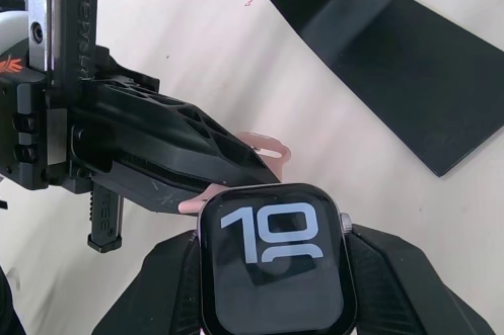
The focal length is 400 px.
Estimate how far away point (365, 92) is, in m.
0.206
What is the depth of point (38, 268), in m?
0.363
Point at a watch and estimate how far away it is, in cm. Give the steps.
Pixel: (276, 264)
Endpoints: (202, 274), (348, 263)
Apparent size = √((348 − 202)² + (274 − 263)²) = 146 px
Actual size ≈ 3.3 cm
Depth = focal length × actual size ÷ apparent size = 400 × 3.3 ÷ 146 = 9.0 cm
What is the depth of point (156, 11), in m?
0.377
